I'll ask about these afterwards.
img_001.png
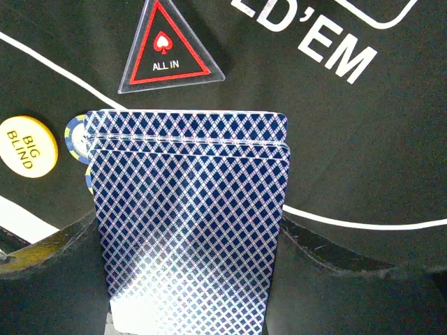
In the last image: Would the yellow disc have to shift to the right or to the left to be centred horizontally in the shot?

right

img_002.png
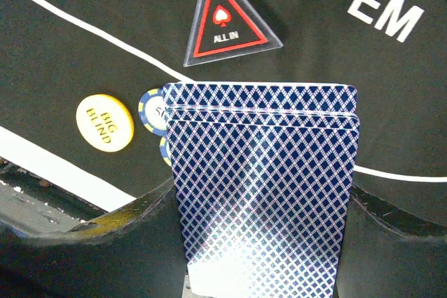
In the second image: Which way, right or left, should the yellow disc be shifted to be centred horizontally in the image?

right

